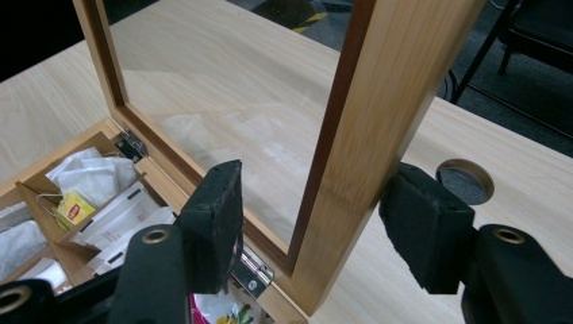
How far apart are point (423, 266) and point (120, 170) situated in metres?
0.221

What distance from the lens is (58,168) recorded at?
220 millimetres

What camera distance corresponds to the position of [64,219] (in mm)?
219

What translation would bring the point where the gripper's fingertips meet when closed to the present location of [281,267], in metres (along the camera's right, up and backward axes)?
(-0.011, -0.049, -0.041)

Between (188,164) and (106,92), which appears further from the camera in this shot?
(106,92)

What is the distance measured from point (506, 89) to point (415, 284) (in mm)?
1260

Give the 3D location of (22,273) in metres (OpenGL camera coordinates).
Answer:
(-0.164, -0.070, -0.182)

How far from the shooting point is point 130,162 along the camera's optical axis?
0.221 meters

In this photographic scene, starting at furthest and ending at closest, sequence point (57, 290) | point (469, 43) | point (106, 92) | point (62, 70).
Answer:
point (469, 43)
point (62, 70)
point (106, 92)
point (57, 290)

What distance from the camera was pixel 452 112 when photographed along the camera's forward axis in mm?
318

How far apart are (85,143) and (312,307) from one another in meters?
0.217

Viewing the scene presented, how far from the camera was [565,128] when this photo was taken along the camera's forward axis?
3.348ft

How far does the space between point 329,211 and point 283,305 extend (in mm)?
80

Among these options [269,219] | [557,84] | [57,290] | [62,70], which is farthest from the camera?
[557,84]

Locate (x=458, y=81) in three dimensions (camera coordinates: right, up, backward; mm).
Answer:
(717, 332, -1209)

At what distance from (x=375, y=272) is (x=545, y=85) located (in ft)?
4.478

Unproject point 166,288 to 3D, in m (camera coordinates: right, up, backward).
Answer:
(-0.020, -0.022, -0.050)

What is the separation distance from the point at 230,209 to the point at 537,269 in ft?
0.225

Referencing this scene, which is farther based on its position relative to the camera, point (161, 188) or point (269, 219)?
point (161, 188)

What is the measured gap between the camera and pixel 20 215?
0.217m

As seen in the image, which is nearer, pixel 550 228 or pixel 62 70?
pixel 550 228

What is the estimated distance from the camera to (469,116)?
0.313 meters

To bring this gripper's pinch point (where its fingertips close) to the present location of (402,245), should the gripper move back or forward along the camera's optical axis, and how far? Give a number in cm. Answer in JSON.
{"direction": "back", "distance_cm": 3.4}

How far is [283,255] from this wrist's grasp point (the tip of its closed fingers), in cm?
6.2

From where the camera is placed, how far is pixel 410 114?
6.1 cm

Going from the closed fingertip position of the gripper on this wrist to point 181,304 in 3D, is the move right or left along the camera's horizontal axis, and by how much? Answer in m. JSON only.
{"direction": "left", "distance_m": 0.026}

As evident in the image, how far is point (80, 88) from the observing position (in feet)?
1.295
